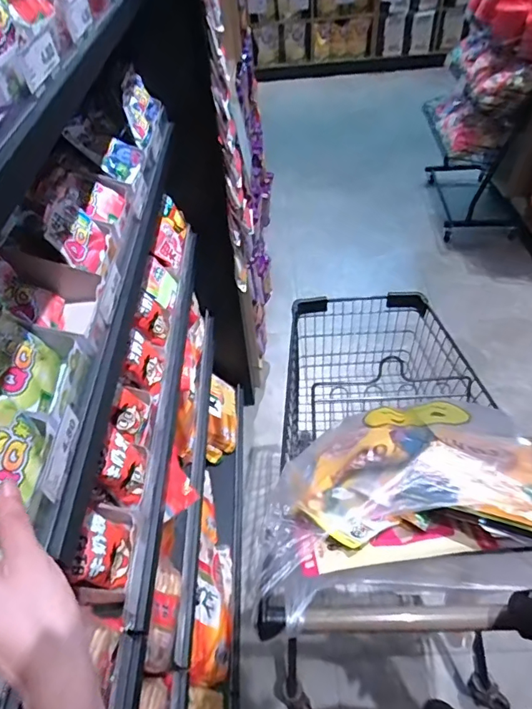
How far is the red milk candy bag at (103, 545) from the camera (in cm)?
60.4
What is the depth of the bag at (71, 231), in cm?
61.9
